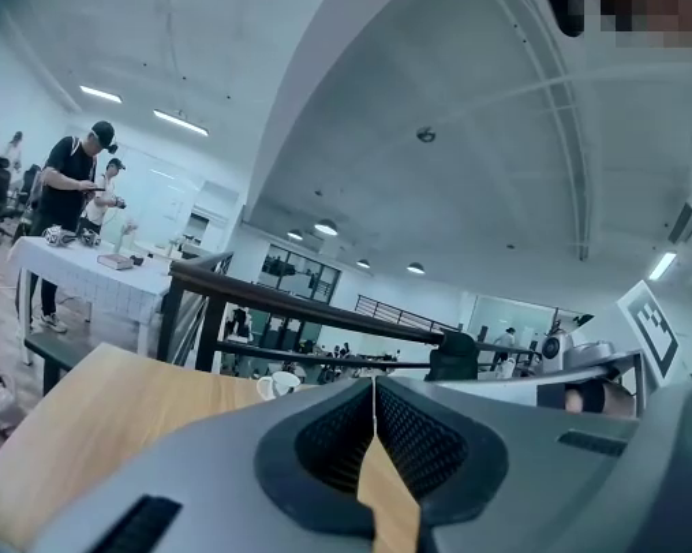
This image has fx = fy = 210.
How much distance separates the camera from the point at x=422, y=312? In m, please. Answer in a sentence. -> Along the camera's viewing axis, the point at x=422, y=312 is 6.052 m out.
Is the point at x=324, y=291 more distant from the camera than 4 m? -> Yep.
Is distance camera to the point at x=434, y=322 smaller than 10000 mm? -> Yep.
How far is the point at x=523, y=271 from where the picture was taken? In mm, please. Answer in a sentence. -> From the viewpoint of this photo, the point at x=523, y=271 is 4377 mm away.
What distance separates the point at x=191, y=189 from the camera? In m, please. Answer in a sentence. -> The point at x=191, y=189 is at a depth of 3.903 m.
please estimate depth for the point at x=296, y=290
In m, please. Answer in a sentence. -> From the viewpoint of this photo, the point at x=296, y=290 is 6.627 m away.
